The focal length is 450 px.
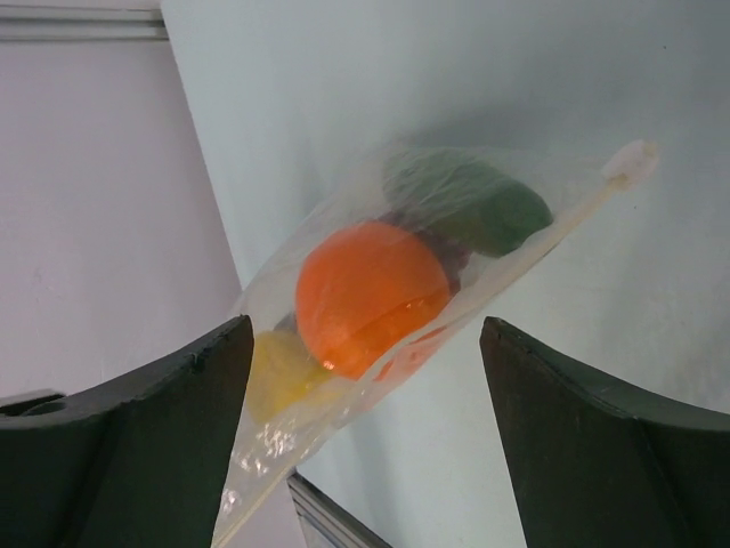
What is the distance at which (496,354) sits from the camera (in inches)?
5.43

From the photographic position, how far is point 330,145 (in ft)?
1.297

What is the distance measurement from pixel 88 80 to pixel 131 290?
0.269 meters

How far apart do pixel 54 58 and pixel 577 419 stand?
665mm

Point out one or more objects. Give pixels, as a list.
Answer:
- orange ball [371, 297]

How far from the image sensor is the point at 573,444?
85 millimetres

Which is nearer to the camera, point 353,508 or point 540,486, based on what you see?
point 540,486

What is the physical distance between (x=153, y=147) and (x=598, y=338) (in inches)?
23.06

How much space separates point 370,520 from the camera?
22.92 inches

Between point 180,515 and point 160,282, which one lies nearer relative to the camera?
point 180,515

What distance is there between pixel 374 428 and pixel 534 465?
41.6cm

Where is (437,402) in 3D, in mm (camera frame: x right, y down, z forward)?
(67, 116, 405)

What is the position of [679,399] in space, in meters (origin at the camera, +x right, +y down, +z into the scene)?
(0.173, 0.068, 0.239)

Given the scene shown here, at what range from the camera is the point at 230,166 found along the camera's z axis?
1.816 feet

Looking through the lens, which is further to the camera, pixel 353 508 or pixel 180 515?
pixel 353 508

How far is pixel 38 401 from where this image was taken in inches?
10.72

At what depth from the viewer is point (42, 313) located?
1.766ft

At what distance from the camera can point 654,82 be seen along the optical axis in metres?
0.207
